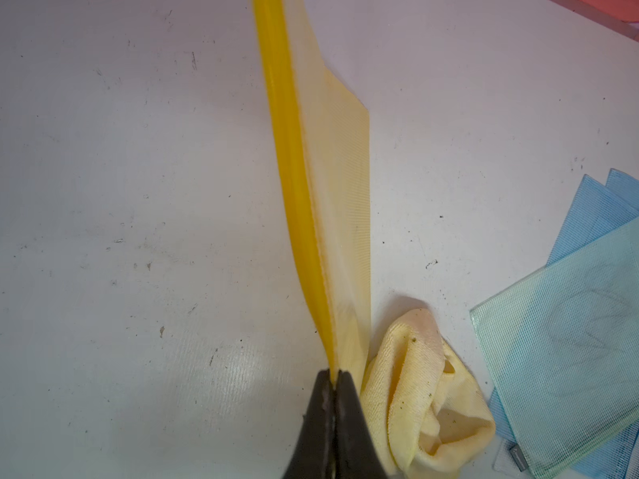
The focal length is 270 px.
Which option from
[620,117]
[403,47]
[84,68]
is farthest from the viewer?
[620,117]

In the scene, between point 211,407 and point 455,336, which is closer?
point 211,407

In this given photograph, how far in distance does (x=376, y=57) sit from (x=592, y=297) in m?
0.415

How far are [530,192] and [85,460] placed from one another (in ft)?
1.866

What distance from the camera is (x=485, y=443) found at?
30.3cm

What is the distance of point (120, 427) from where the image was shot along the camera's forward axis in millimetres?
275

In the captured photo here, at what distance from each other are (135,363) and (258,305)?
0.128m

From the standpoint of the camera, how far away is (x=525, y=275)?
0.341 metres

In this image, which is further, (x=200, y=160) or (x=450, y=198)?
(x=450, y=198)

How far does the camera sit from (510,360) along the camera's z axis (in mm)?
339

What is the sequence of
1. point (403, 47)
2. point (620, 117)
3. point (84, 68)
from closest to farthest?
point (84, 68) → point (403, 47) → point (620, 117)

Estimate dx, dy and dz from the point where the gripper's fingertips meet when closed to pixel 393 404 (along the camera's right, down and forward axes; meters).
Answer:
(0.073, 0.111, 0.182)

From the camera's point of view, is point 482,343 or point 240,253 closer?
point 240,253

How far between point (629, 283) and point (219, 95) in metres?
0.582

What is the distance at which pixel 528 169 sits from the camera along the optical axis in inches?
13.26

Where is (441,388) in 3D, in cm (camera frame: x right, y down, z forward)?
(14.5, 16.5, 31.4)

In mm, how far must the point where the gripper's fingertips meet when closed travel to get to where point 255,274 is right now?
208

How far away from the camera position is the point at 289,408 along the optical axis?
30.1 centimetres

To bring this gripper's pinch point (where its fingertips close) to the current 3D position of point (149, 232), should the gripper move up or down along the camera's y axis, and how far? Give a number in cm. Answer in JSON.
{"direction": "up", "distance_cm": 5.6}

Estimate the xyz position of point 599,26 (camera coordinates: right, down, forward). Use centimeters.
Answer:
(38.2, -27.3, 34.6)

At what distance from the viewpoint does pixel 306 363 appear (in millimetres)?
302

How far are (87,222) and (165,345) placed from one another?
13.4 centimetres

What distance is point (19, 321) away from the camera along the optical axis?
0.260 m

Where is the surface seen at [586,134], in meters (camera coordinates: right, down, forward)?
(0.364, -0.135, 0.349)

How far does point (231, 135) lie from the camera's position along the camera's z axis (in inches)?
11.09

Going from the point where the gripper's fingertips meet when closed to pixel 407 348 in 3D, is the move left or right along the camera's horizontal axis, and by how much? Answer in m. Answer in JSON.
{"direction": "right", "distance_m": 0.089}

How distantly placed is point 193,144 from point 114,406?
0.255 meters
